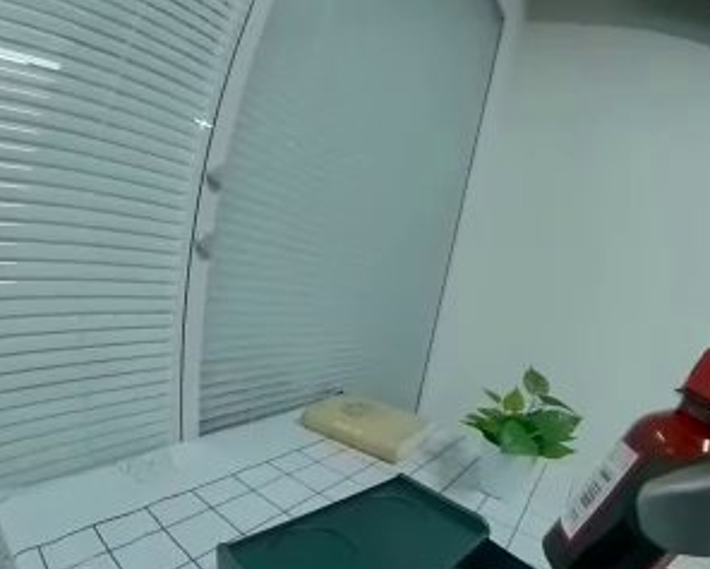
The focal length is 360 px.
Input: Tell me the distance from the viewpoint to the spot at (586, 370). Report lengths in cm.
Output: 126.4
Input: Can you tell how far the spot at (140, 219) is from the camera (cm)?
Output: 53.4
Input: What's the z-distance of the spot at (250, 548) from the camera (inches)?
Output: 10.0
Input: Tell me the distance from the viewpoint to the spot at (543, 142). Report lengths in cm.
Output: 144.4
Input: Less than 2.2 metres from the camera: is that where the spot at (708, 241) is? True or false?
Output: True
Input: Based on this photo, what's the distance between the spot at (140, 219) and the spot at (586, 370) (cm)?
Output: 151.3
